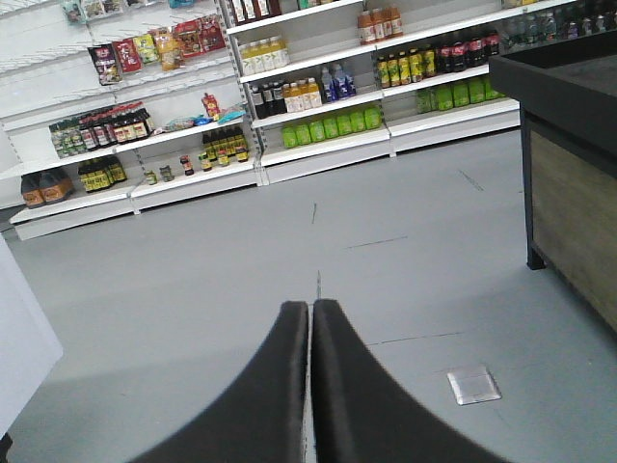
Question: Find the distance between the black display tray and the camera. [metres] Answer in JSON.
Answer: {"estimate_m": 1.072}

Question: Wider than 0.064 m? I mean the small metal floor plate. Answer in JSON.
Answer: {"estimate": true}

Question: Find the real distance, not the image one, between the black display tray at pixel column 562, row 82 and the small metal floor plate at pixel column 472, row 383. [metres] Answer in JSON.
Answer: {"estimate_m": 0.800}

